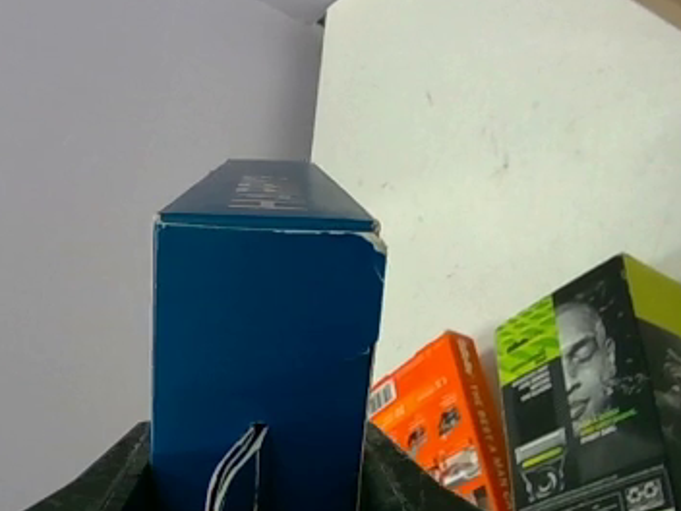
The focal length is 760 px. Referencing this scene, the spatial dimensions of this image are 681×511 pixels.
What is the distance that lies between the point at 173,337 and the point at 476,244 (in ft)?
1.694

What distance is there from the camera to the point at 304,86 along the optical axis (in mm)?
932

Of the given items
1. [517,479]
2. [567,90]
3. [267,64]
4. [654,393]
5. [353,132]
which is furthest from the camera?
[267,64]

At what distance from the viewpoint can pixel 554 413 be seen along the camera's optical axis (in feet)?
1.395

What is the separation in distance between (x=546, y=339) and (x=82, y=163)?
49.8 centimetres

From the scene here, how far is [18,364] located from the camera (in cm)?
67.0

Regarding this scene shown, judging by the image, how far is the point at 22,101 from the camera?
72.4cm

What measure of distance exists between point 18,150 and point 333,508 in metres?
0.686

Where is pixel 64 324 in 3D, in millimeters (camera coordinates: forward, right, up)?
(704, -264, -65)

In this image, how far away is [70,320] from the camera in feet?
2.324

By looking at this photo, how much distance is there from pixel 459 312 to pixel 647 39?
0.735 feet

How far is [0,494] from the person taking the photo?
2.092 feet

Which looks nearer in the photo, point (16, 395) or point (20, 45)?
point (16, 395)

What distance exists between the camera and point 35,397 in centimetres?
67.3

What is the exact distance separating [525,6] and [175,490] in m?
0.594

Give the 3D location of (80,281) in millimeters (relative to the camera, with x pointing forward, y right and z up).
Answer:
(722, -253, -25)

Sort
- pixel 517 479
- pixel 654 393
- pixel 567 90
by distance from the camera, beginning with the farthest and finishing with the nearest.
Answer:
pixel 567 90 > pixel 517 479 > pixel 654 393

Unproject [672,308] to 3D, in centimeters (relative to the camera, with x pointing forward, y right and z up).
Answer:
(43.4, 18.0, -3.0)

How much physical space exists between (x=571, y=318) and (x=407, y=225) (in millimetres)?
263

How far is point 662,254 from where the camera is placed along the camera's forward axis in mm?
475

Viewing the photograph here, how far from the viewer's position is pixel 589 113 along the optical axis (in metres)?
0.552

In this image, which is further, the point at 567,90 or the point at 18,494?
the point at 18,494

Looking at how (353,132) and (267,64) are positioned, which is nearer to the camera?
(353,132)
